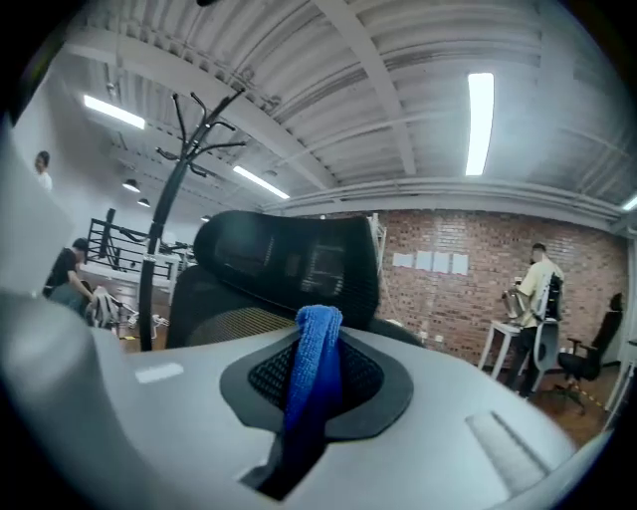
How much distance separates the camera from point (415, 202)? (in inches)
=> Estimated at 93.6 in.
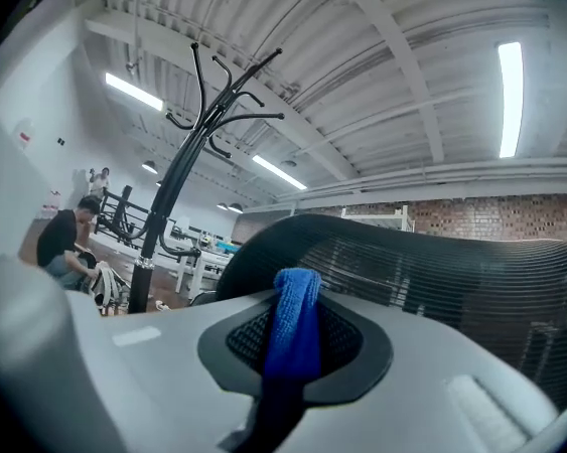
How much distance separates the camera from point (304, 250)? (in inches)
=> Estimated at 5.2 in.
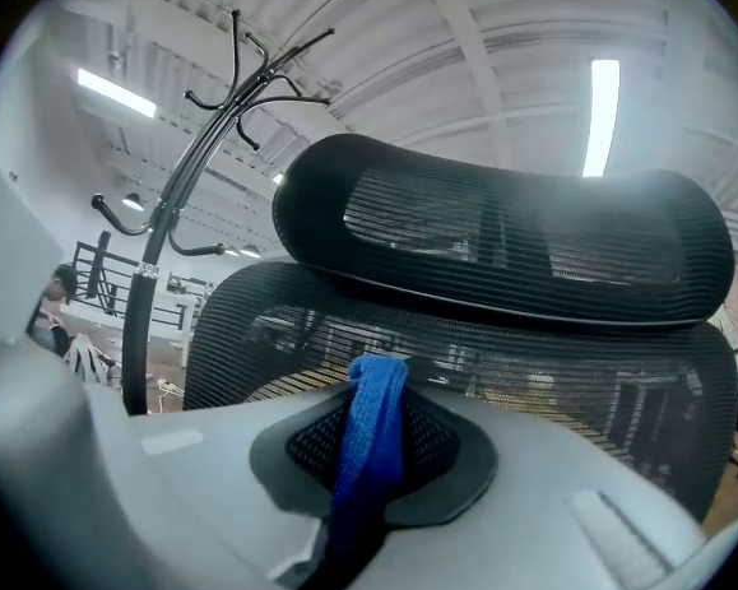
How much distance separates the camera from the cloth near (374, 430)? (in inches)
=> Estimated at 3.1 in.
